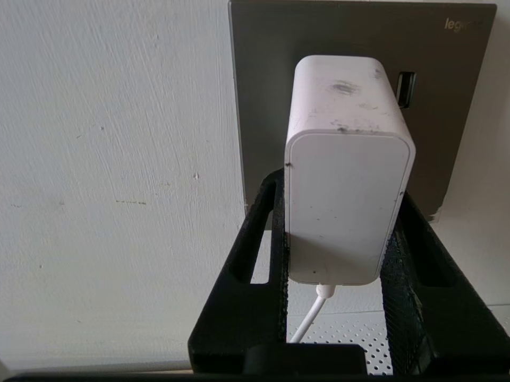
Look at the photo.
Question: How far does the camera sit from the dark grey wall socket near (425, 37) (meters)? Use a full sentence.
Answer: From the viewpoint of this photo, the dark grey wall socket near (425, 37) is 0.117 m away.

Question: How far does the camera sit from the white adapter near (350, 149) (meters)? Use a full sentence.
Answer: From the viewpoint of this photo, the white adapter near (350, 149) is 0.082 m away.

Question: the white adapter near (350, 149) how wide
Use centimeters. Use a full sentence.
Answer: The white adapter near (350, 149) is roughly 3.1 cm across.

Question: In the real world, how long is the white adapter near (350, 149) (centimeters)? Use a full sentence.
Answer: The span of the white adapter near (350, 149) along its longest direction is 7.5 cm.

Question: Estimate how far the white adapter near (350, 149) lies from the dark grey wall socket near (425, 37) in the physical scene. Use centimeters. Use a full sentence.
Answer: The distance from the dark grey wall socket near (425, 37) to the white adapter near (350, 149) is 6.3 cm.

